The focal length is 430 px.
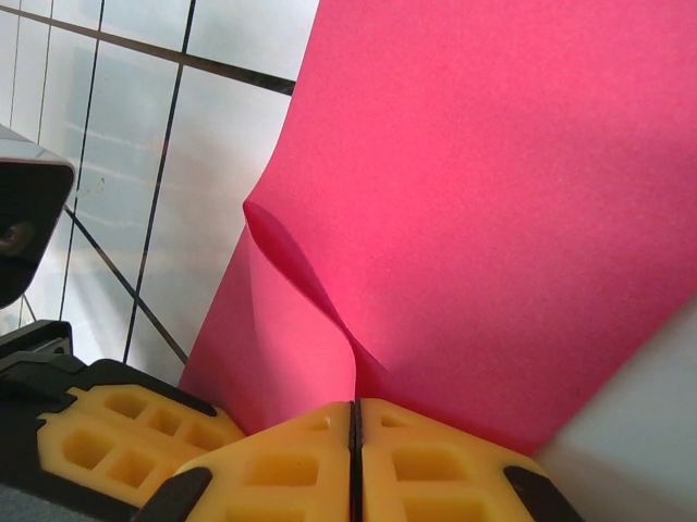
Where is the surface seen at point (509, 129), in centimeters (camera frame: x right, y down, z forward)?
(2.9, -2.4, 7.6)

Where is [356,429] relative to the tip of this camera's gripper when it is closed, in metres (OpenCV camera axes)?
(0.000, -0.004, -0.012)

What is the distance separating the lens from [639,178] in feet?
0.206

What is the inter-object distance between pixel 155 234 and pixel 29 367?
0.071 m

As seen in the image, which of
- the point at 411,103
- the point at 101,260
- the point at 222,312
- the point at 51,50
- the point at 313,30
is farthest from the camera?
the point at 51,50

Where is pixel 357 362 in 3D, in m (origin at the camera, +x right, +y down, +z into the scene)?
(0.002, 0.022, 0.099)

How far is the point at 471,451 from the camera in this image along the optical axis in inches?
2.65

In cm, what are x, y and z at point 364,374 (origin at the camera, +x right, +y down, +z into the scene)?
(0.4, 2.5, 9.7)

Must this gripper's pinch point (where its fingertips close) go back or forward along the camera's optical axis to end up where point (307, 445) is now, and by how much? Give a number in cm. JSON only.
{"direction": "back", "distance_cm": 2.2}

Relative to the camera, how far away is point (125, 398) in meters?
0.121

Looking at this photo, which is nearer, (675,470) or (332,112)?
(675,470)

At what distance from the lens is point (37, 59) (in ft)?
0.998

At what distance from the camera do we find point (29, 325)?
152 millimetres

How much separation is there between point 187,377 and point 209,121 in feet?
0.297

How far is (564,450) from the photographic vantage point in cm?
7.0

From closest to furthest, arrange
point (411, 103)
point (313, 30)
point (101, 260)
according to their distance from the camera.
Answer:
point (411, 103)
point (313, 30)
point (101, 260)

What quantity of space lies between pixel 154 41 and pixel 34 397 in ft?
0.464

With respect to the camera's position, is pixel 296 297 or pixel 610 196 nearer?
pixel 610 196

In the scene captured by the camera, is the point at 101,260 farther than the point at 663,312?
Yes

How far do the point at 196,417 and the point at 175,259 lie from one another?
0.206 feet

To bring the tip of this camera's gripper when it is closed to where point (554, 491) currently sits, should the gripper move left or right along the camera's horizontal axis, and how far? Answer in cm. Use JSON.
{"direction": "right", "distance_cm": 2.6}

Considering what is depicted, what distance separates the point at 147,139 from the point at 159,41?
0.128 feet

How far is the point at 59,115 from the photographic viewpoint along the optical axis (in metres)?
0.269

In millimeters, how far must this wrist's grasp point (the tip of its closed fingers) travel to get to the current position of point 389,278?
32

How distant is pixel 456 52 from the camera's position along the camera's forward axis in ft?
0.271

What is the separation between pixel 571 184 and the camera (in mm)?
69
